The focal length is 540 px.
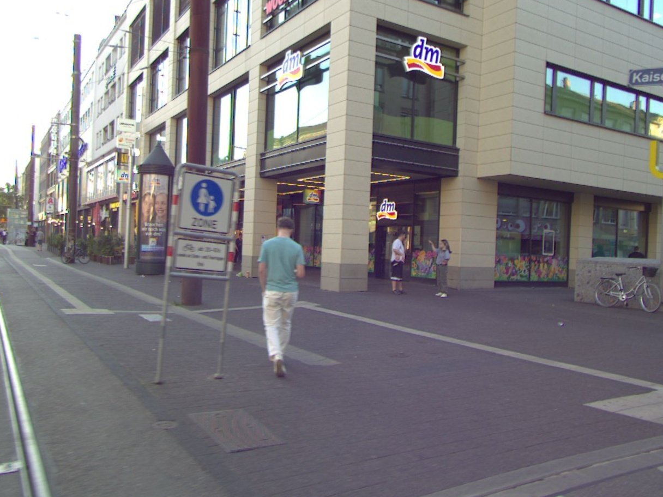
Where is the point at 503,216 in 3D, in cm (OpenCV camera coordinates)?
(1735, -314, 5718)

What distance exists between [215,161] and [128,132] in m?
15.4

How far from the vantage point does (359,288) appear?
1650cm

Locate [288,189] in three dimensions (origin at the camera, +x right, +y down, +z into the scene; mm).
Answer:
(-2164, -2851, 26749)

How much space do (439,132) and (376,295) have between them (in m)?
8.24

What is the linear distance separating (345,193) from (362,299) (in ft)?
11.4

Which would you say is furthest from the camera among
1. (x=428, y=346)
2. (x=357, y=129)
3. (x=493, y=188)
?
(x=493, y=188)

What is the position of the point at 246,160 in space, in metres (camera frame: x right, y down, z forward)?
(-3.44, -3.40, 21.30)

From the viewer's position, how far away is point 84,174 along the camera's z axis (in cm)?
5007

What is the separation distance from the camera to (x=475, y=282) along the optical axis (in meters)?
19.5

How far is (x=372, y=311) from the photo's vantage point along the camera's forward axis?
39.8 ft

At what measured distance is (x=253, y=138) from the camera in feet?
67.9

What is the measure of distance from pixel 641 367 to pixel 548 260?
1528 cm

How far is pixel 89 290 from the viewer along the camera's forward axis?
1393cm

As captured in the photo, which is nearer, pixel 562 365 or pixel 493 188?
pixel 562 365

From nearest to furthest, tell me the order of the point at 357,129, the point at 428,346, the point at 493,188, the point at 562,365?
the point at 562,365 → the point at 428,346 → the point at 357,129 → the point at 493,188

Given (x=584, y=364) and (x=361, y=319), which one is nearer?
(x=584, y=364)

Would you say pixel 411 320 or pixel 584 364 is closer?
pixel 584 364

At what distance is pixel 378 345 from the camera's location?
8.48 m

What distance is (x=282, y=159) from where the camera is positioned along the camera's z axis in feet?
62.6

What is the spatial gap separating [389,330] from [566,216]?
1576 centimetres

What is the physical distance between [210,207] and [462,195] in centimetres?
1452

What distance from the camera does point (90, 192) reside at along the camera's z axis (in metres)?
47.6
